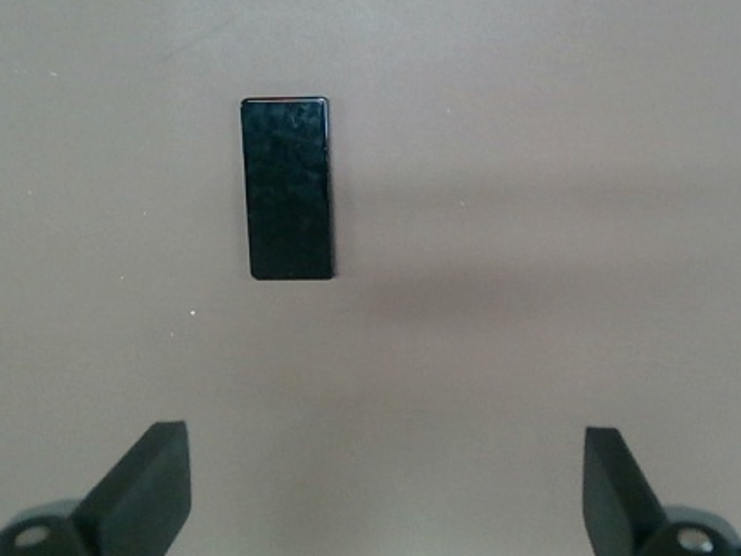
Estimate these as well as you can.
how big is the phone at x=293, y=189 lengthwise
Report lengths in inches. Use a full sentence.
In real life, the phone at x=293, y=189 is about 6.2 inches long.
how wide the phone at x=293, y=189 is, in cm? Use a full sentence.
For the phone at x=293, y=189, the width is 7.5 centimeters.
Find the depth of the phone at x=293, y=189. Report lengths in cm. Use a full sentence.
The camera is separated from the phone at x=293, y=189 by 57.7 centimeters.
